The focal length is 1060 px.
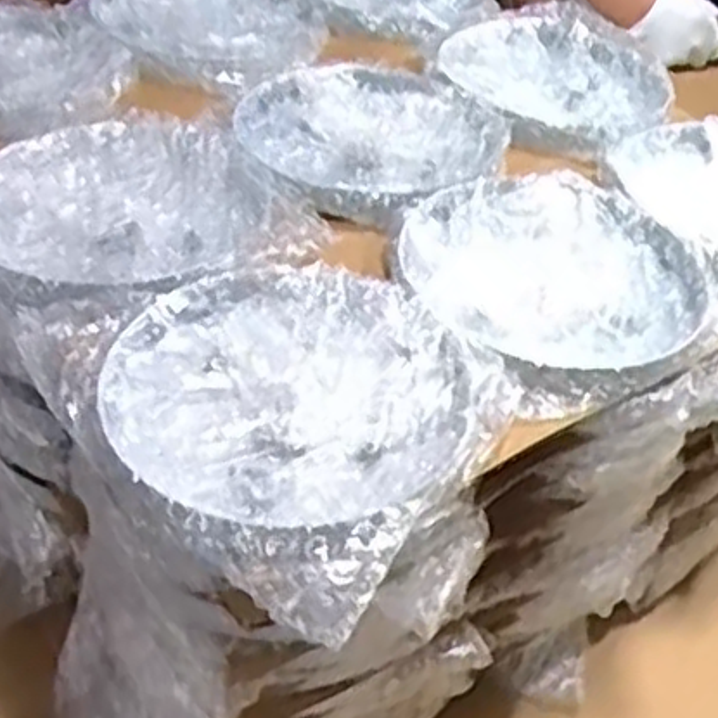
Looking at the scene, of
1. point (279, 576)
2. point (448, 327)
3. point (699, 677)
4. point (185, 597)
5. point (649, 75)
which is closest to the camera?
point (279, 576)

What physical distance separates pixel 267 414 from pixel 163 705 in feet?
0.383

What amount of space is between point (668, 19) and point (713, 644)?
70.1 cm

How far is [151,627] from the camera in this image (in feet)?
1.280

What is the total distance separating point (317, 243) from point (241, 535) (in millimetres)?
159

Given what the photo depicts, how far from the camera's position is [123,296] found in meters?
0.418

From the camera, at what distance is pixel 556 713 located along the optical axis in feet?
1.697

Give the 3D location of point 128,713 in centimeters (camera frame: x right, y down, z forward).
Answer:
(-9.5, 14.7, 44.7)

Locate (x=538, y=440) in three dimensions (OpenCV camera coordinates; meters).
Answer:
(0.068, 0.031, 0.400)

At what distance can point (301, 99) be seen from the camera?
565 mm

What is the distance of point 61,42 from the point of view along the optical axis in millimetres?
587

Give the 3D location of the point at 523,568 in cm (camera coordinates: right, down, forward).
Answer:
(7.1, 9.0, 46.0)

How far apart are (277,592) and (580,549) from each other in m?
0.184

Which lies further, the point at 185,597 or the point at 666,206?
the point at 666,206

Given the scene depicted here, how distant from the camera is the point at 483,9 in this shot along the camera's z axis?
2.173ft

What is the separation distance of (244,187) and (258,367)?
11.2 centimetres

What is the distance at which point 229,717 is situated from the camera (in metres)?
0.384

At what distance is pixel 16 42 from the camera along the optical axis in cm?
58.5

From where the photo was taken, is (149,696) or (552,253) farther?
(552,253)

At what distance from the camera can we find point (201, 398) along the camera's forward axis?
40.4 centimetres

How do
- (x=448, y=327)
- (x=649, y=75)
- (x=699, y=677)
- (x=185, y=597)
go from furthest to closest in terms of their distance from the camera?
(x=649, y=75), (x=699, y=677), (x=448, y=327), (x=185, y=597)

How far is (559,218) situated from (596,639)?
218 millimetres

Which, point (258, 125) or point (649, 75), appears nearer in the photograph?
point (258, 125)
